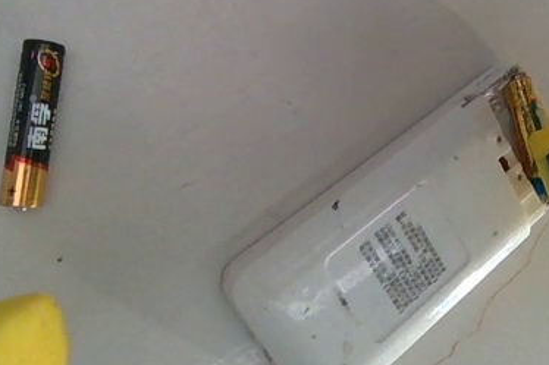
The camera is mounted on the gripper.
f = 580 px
Q: Camera distance of the battery seen at column 41, row 56?
A: 14.7cm
Q: How long is the battery seen at column 41, row 56 from one end to the other?
A: 4.3cm
